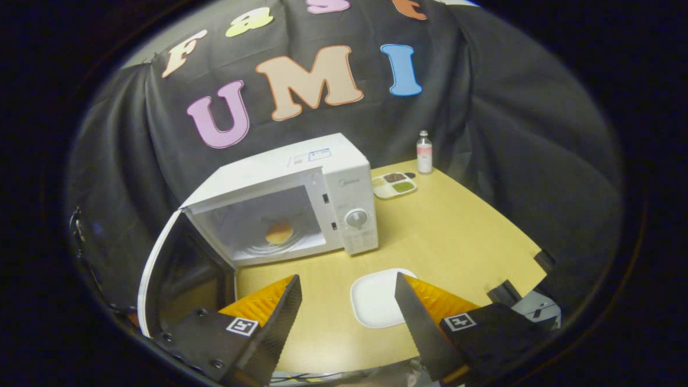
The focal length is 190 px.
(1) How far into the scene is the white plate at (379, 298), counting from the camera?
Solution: Around 31.3 cm
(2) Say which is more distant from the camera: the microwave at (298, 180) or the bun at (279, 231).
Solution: The bun
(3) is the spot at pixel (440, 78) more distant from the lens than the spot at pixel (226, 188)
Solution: Yes
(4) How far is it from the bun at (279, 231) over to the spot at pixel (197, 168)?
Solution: Around 58.2 cm
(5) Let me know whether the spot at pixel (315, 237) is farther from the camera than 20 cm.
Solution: Yes
